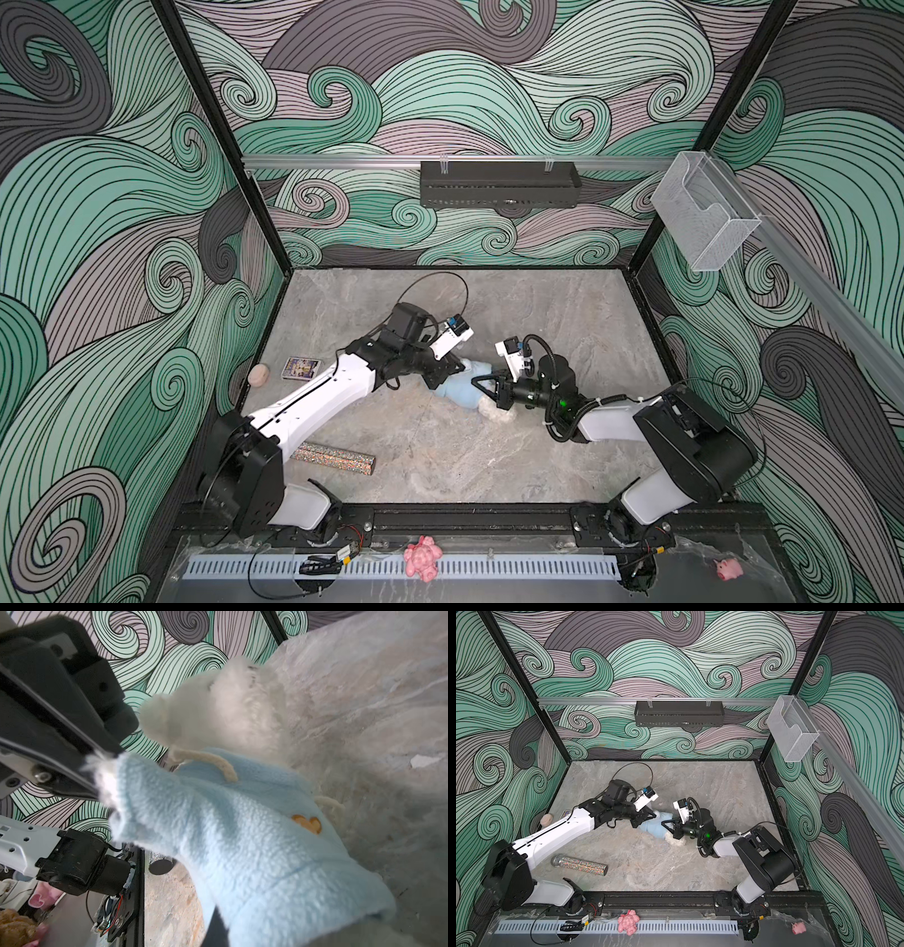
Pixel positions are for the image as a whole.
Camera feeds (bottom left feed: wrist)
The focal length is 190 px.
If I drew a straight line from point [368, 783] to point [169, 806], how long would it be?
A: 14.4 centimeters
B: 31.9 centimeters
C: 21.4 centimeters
C
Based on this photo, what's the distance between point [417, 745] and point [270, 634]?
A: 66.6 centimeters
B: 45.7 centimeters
A
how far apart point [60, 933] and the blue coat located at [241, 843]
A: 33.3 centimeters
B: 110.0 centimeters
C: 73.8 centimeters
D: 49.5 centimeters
C
